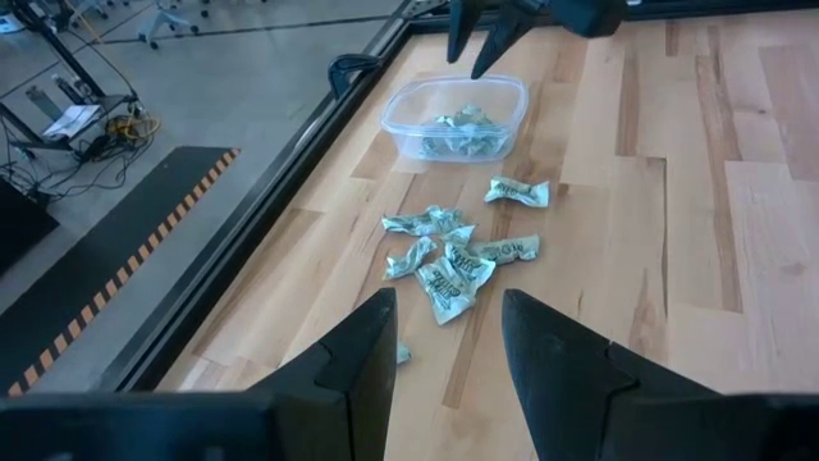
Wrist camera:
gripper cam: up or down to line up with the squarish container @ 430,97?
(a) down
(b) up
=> b
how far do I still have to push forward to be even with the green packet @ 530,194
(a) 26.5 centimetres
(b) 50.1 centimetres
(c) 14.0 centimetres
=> a
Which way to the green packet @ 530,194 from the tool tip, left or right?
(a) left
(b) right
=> b
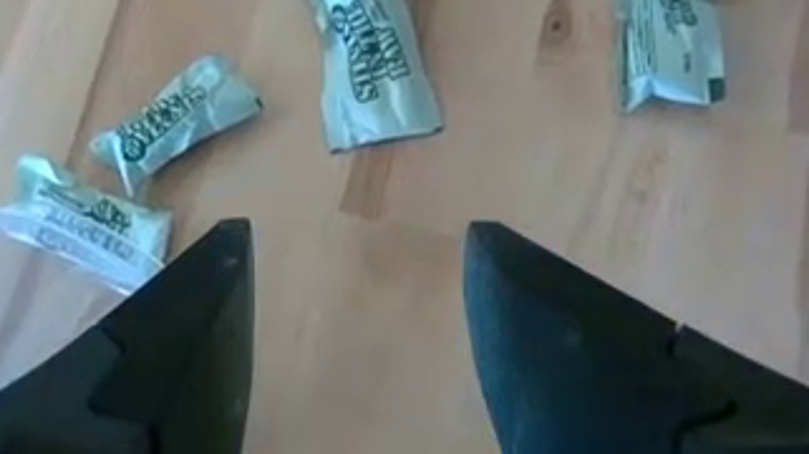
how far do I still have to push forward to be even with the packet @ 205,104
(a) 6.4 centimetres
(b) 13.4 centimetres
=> b
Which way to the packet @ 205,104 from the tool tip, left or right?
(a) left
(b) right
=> a
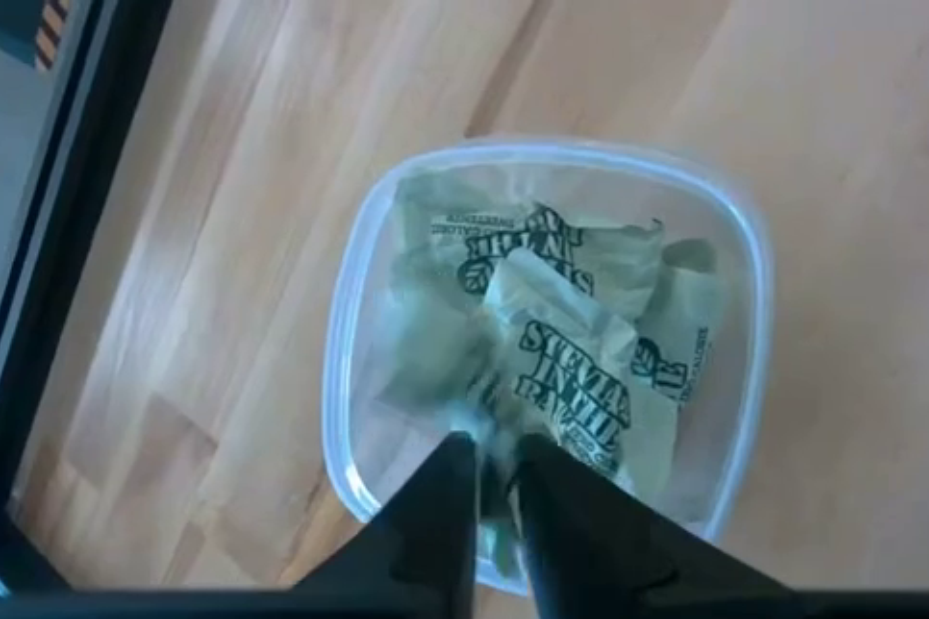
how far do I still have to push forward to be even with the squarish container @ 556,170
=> 2.7 centimetres
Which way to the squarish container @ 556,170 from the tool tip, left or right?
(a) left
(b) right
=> b
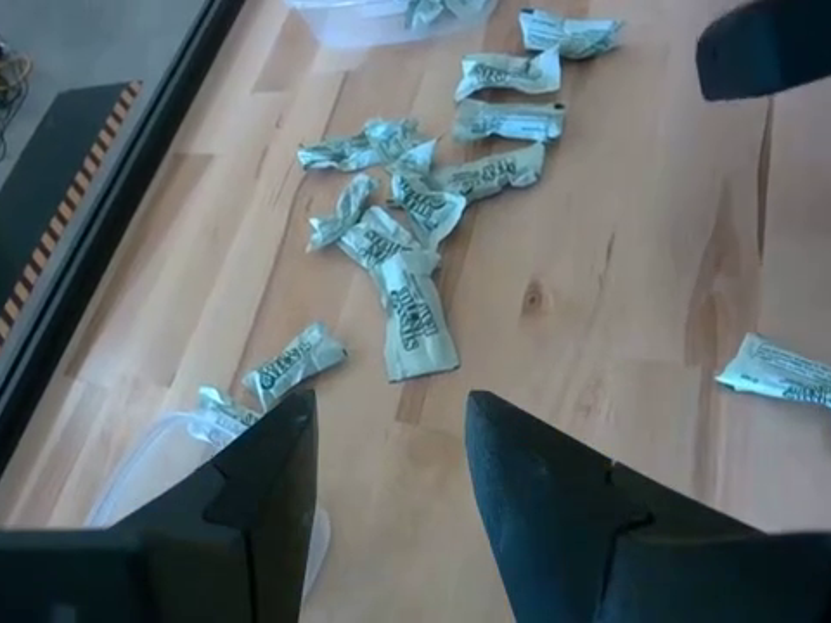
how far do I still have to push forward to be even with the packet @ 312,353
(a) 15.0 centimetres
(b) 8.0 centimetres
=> a
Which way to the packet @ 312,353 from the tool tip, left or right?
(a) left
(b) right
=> a
